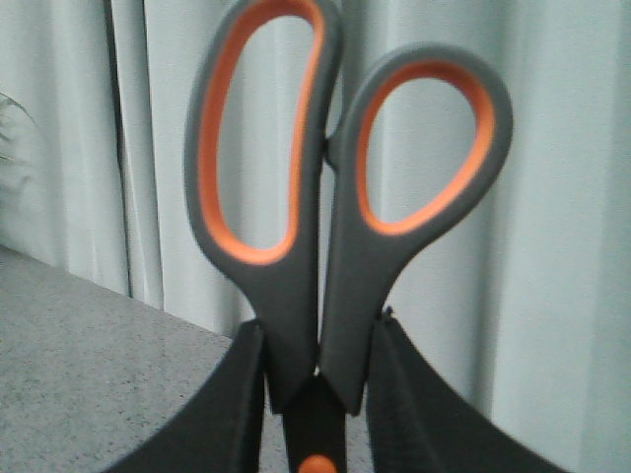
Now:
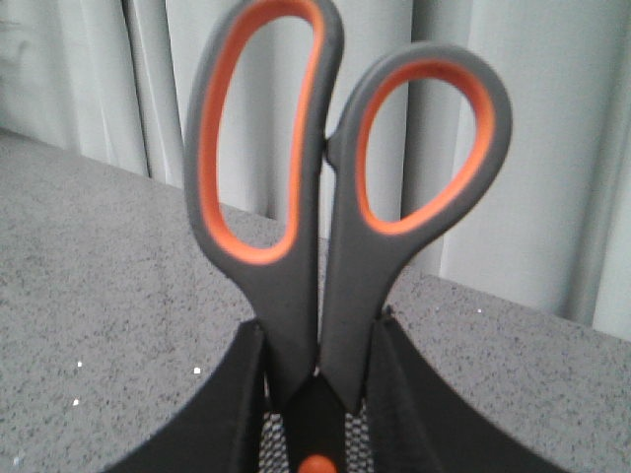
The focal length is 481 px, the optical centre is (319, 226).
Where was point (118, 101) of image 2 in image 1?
[107, 231]
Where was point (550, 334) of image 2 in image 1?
hidden
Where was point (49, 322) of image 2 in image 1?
[46, 441]
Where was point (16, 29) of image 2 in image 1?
[19, 165]
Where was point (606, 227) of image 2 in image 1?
[485, 357]
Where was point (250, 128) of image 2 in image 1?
hidden
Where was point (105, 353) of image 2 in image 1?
[91, 468]
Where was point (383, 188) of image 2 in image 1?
hidden
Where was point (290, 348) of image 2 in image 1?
moved
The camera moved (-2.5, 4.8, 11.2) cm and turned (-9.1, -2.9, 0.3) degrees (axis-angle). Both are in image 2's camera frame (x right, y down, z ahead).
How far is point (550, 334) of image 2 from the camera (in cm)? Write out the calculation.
Match in image 1: hidden, so can't triangulate
Depth by eye ≈ 34.5 cm
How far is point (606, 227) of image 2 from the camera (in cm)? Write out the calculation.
Match in image 1: (485, 357)
Lens distortion: small
With the camera's turn undone = (485, 357) rotated by (9.1, 2.9, -0.3) degrees = (508, 278)
Shift in x = 508 − 606 = -98 px
Pixels from centre = 508 − 319 = 189 px
Depth = (focal length × move right − pixels from centre × move ahead) / shift = (481 × (-2.5) − 189 × 11.2) / (-98) = (-1202.5 − 2116.8) / (-98) = -3319.3 / (-98) = 33.9 cm
